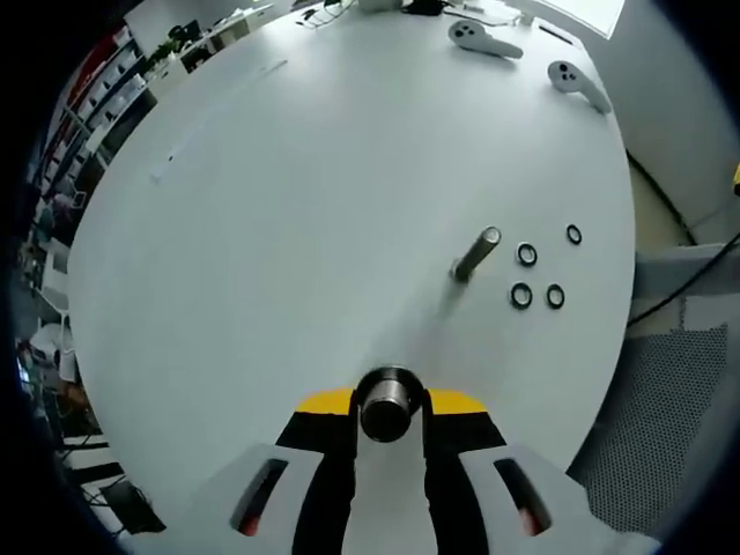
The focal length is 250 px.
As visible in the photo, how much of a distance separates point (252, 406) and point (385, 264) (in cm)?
14.3

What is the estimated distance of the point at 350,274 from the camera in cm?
16.5

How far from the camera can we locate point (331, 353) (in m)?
0.152

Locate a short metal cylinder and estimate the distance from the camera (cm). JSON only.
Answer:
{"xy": [387, 393], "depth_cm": 9.7}

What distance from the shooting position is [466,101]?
211 millimetres

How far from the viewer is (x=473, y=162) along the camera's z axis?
185mm

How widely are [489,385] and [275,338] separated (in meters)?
0.149

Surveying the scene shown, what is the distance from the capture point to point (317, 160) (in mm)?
193

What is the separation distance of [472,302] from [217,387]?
20.3 cm

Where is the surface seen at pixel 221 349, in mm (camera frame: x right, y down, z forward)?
(-128, 53, 155)

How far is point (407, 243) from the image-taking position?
16.8cm

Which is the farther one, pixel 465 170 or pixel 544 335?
pixel 465 170

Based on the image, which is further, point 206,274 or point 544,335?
point 206,274

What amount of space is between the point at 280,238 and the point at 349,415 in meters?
0.143

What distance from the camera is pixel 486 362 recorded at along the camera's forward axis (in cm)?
14.5

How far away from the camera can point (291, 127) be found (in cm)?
21.0

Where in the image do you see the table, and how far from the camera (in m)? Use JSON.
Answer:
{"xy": [289, 231], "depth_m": 0.176}

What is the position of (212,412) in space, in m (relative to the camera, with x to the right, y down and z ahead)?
(-0.142, 0.106, 0.142)

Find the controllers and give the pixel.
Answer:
(486,41)
